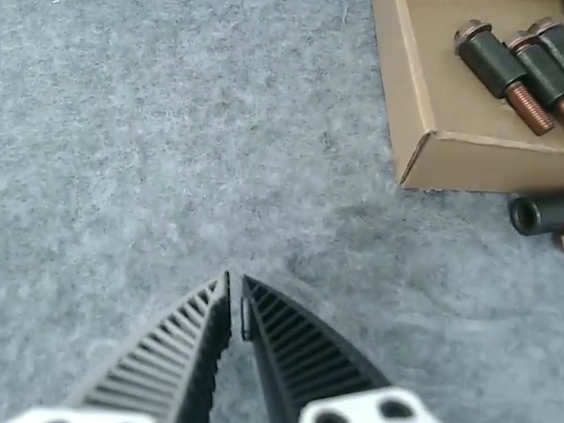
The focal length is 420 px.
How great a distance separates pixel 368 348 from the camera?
0.571 ft

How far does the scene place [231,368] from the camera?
16.9cm

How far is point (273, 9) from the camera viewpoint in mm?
272

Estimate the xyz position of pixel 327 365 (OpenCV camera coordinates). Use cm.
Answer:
(1.0, 3.4, 9.3)

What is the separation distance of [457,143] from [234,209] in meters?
0.103

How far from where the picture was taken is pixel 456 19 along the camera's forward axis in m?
0.267

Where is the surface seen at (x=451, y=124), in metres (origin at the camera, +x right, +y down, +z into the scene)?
(0.091, -0.047, 0.228)

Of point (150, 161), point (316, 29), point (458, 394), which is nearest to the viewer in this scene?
point (458, 394)

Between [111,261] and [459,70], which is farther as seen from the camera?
[459,70]

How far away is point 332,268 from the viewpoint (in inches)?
7.47

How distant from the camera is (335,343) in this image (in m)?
0.098

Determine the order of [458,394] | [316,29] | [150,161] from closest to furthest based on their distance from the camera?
[458,394]
[150,161]
[316,29]

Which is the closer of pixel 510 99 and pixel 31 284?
pixel 31 284

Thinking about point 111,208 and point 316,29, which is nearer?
point 111,208

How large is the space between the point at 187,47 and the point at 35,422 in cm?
22.9

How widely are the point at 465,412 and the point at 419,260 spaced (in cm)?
6.3

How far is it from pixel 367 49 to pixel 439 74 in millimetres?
45

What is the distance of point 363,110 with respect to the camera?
234mm

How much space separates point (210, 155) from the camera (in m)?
0.217

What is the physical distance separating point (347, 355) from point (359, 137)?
0.497 feet

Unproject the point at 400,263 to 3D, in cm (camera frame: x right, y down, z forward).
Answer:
(5.4, 2.4, 19.1)

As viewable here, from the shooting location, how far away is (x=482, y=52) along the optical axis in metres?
0.235

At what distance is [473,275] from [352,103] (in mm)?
111
